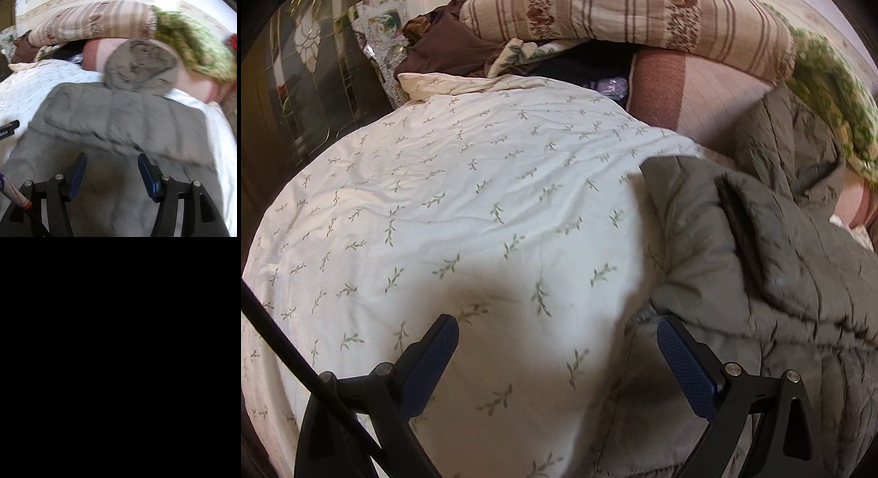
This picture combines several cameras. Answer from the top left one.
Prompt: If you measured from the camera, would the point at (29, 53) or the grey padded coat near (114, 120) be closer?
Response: The grey padded coat near (114, 120).

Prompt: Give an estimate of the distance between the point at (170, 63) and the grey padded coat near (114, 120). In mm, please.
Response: 346 mm.

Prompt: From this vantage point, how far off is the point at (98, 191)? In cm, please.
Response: 14.7 cm.

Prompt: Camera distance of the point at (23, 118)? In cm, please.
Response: 25.3 cm.

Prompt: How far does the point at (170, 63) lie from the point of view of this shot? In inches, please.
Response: 14.4 in.

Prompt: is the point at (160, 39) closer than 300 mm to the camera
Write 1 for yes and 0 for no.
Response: 0

